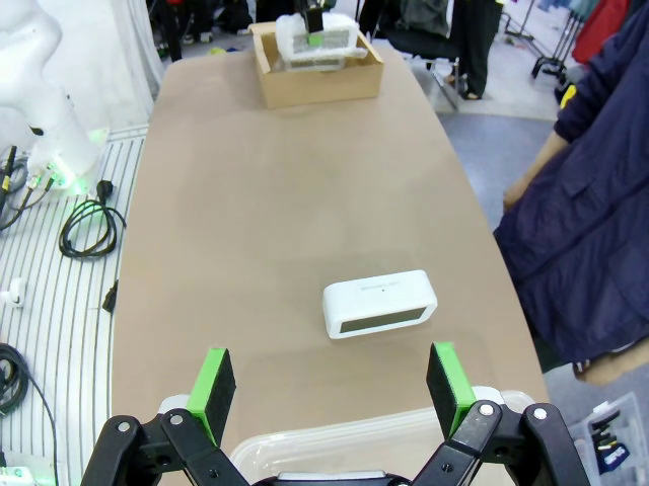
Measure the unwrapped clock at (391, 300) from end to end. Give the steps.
True size ≈ 13.6 cm
Opposite edges: (323, 313), (434, 293)
Size in the image = sqrt((434 - 323)^2 + (313 - 293)^2) = 113 px
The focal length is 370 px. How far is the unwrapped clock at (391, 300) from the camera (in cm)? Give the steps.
Distance = focal length * true size / size in the image = 370 * 13.6 / 113 = 44.5 cm
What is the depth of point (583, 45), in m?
1.806
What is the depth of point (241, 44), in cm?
245.6
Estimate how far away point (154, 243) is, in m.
0.533
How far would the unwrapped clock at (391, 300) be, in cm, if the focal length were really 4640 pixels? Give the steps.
Distance = focal length * true size / size in the image = 4640 * 13.6 / 113 = 558.4 cm
